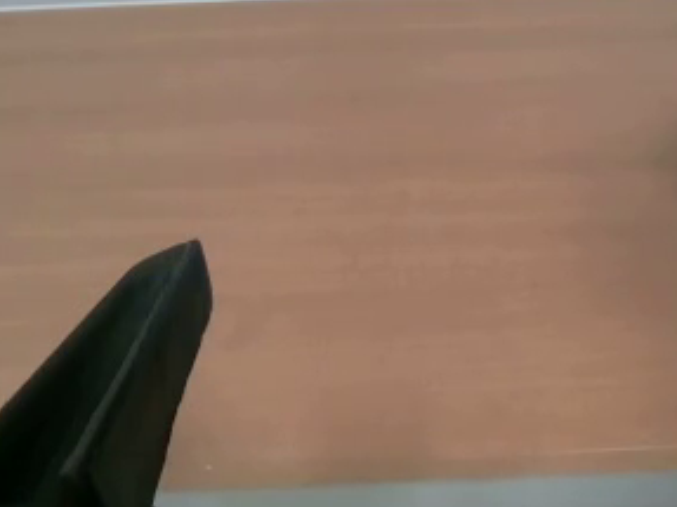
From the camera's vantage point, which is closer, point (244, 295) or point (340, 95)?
point (244, 295)

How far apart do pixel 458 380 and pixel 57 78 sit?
483mm

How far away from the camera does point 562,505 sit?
1.177 feet

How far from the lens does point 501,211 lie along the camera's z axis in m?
0.48

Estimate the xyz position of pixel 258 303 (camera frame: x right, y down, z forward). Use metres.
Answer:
(-0.044, 0.028, 0.441)

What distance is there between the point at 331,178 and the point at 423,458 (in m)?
0.24

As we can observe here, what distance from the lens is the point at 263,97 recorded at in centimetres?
63.4

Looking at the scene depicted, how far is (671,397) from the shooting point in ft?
1.16

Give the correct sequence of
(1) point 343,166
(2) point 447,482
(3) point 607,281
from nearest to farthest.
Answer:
1. (2) point 447,482
2. (3) point 607,281
3. (1) point 343,166

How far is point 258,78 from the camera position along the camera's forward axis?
661 millimetres

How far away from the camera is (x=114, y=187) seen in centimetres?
55.0

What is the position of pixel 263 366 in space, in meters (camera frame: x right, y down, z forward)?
(-0.038, 0.059, 0.403)

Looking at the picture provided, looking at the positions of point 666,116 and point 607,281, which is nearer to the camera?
point 607,281

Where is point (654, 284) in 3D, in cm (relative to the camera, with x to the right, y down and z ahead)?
(18.0, 1.7, 41.8)

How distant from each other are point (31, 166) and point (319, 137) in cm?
20.6

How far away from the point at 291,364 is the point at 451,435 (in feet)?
0.31

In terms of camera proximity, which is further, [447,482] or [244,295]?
[244,295]

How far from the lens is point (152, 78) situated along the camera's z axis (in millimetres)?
677

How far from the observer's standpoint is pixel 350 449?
356mm

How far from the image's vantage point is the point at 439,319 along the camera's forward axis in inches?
16.33

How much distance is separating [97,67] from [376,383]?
45.3 cm

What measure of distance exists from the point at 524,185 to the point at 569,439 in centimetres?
21.0

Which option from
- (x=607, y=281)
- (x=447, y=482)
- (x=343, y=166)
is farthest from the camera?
(x=343, y=166)
